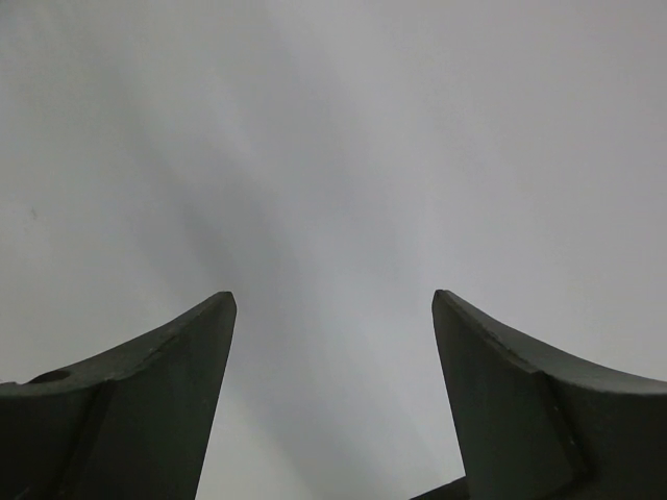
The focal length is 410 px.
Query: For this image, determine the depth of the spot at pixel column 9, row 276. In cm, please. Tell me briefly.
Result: The camera is separated from the spot at pixel column 9, row 276 by 29.7 centimetres.
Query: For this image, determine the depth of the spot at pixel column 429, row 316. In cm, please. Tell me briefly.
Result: The camera is separated from the spot at pixel column 429, row 316 by 28.4 centimetres.
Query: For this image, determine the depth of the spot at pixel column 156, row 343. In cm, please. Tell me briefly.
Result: The camera is separated from the spot at pixel column 156, row 343 by 9.5 centimetres.
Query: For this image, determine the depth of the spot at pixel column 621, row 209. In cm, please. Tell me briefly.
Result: The camera is separated from the spot at pixel column 621, row 209 by 26.1 centimetres.
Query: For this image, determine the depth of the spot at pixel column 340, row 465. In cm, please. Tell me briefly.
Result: The camera is separated from the spot at pixel column 340, row 465 by 31.3 centimetres.
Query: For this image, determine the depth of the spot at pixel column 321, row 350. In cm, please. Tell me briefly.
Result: The camera is separated from the spot at pixel column 321, row 350 by 29.5 centimetres.
